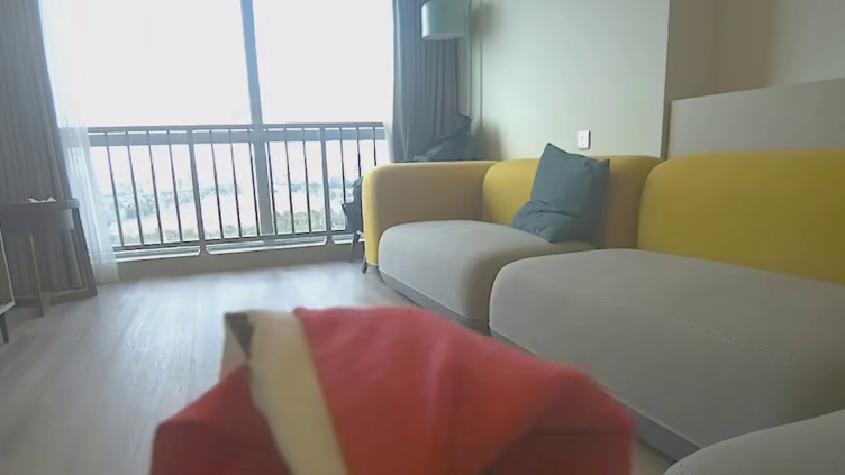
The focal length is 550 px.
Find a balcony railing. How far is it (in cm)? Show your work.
Position in the image: (214, 189)
Opposite edges: (239, 125), (241, 247)
Span in pixels = √((241 − 239)² + (247 − 125)²) = 122 px
Real span ≈ 75.4 cm
Distance from the camera = focal length × real span / span in pixels = 550 × 75.4 / 122 = 339.9 cm
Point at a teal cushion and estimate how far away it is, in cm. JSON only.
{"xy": [559, 217], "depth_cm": 203.5}
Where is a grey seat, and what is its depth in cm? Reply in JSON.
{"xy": [443, 256], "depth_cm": 212.7}
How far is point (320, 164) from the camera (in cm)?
359.2
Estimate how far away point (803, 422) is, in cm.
63.7
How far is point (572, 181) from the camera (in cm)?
204.4
